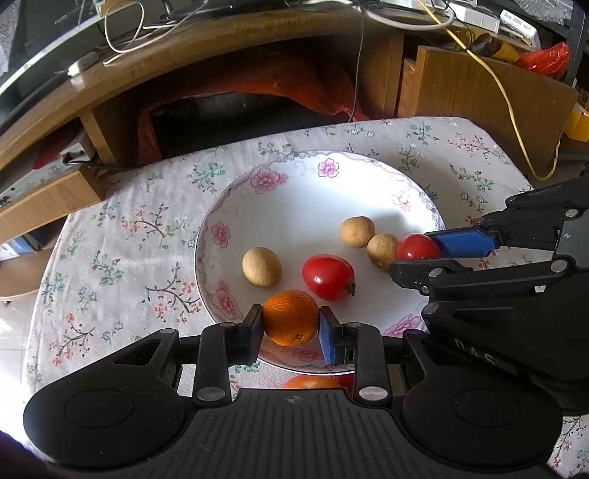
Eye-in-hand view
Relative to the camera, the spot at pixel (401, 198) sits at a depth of 212 mm.
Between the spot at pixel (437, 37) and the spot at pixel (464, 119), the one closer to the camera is the spot at pixel (437, 37).
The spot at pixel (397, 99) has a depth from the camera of 375 mm.
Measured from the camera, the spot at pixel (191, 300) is 203 mm away.
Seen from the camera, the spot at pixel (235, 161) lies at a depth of 292 mm.
